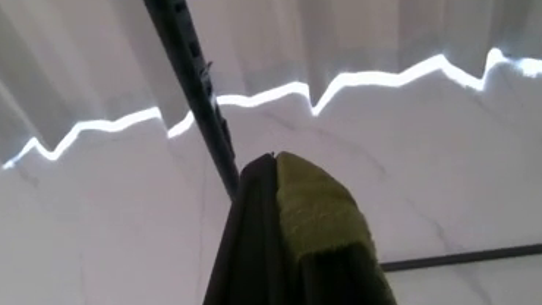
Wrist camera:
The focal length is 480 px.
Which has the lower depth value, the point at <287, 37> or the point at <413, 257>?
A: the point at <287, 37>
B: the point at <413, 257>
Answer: B: the point at <413, 257>
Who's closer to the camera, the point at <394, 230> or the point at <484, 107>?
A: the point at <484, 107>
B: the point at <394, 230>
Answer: B: the point at <394, 230>
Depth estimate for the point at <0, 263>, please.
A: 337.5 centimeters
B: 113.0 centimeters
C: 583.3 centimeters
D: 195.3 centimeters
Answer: B: 113.0 centimeters
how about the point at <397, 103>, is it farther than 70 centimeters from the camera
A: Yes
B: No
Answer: A: Yes
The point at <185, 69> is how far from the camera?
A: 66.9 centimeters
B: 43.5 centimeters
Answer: B: 43.5 centimeters
